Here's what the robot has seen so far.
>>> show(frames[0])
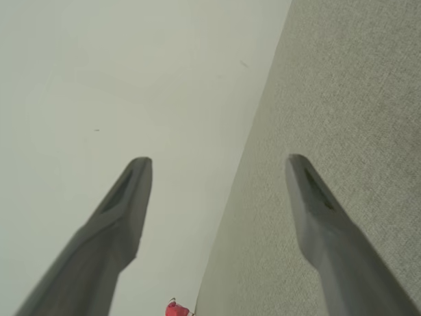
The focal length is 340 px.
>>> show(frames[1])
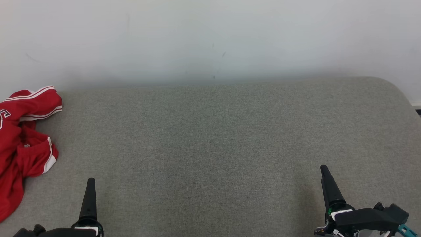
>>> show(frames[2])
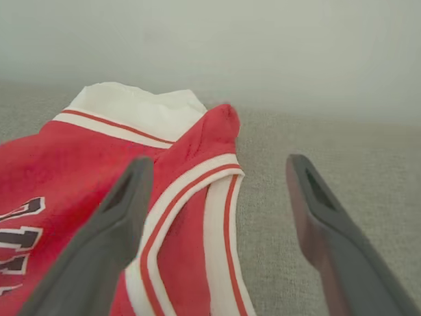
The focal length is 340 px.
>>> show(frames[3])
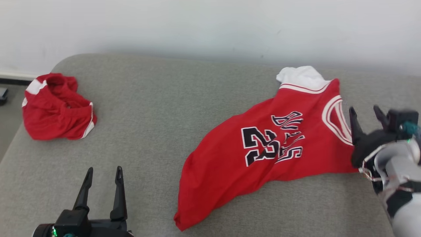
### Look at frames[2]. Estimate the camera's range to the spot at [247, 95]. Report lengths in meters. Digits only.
0.461

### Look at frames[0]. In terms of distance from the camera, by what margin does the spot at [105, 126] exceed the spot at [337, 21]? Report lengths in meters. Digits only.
0.420

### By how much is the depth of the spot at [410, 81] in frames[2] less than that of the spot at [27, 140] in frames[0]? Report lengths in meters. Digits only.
0.279

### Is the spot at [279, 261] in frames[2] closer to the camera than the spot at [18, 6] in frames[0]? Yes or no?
Yes.

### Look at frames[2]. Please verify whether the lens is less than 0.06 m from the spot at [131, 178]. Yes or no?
No.

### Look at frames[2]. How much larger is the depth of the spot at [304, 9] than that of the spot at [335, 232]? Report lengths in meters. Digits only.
0.301

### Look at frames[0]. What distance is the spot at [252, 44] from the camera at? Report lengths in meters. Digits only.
0.580

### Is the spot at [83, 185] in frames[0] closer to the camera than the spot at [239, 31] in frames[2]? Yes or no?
No.

